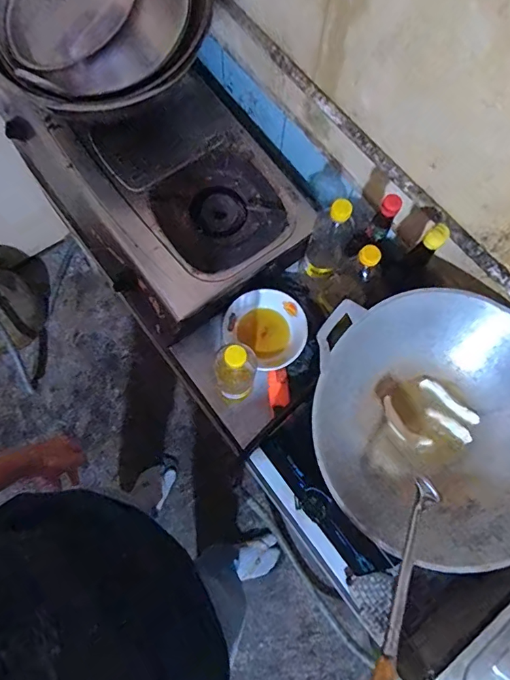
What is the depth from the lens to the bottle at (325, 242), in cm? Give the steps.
Edge pixels: (347, 199), (312, 277)
Real size across the view ≈ 15.1 cm
Size in the image = √((347 - 312)² + (277 - 199)²) = 85 px
Focal length ≈ 450 px
Distance from the camera = focal length × real size / size in the image = 450 × 15.1 / 85 = 79.9 cm
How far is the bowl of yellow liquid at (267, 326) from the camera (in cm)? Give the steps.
Edge pixels: (221, 330), (308, 330)
Real size across the view ≈ 16.9 cm
Size in the image = 308 - 221 = 87 px
Distance from the camera = focal length × real size / size in the image = 450 × 16.9 / 87 = 87.4 cm
